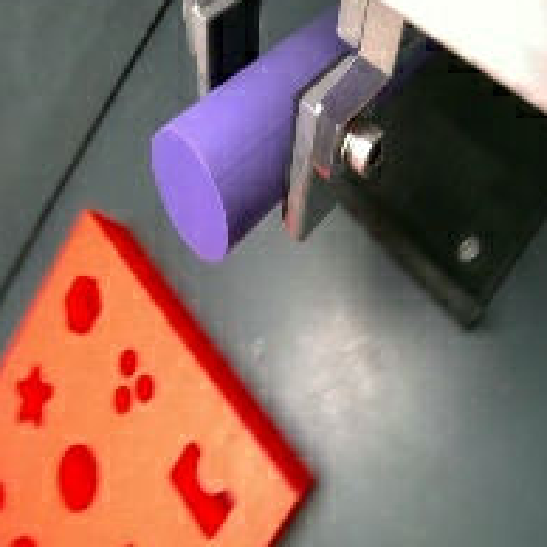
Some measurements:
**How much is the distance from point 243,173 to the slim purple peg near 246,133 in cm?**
1.0cm

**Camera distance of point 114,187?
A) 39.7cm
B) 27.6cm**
A)

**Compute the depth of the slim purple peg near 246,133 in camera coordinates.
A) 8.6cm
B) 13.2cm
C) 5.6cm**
B)

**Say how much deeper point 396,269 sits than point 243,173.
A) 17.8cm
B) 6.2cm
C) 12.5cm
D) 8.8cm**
A)

